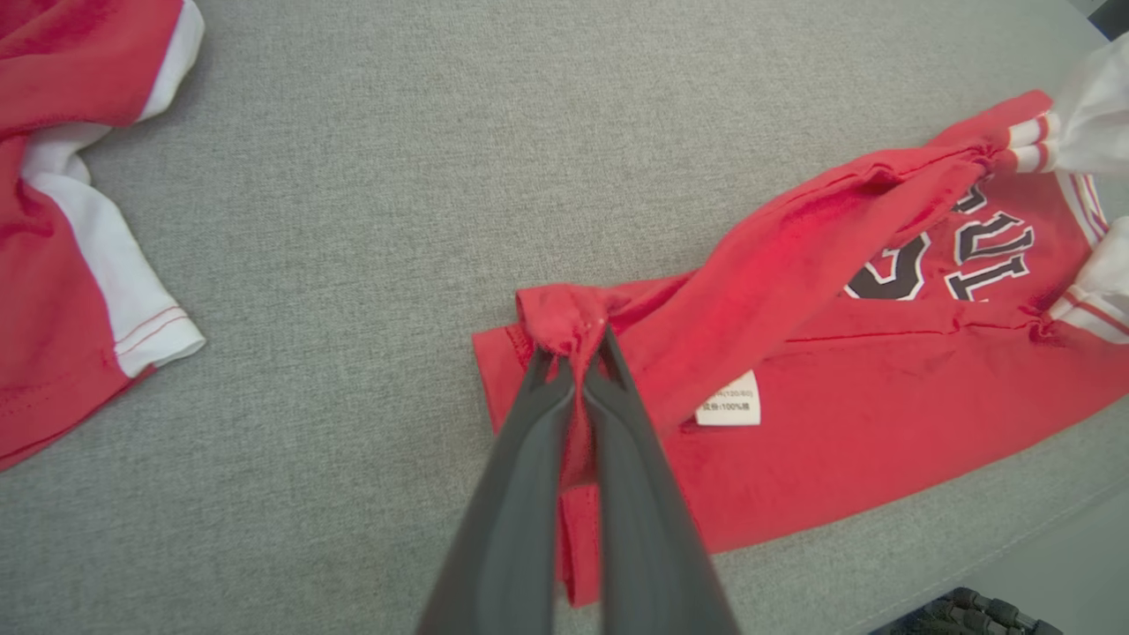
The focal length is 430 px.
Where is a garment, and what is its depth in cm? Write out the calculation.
Location: (903, 305)
Opposite edges: (764, 206), (880, 503)
Size in the image = √((880 − 764)² + (503 − 206)²) = 319 px
Physical size ≈ 13.7 cm
Distance from the camera = focal length × physical size ÷ size in the image = 430 × 13.7 ÷ 319 = 18.5 cm
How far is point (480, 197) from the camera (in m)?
0.192
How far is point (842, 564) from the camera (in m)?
0.179
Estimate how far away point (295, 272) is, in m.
0.169
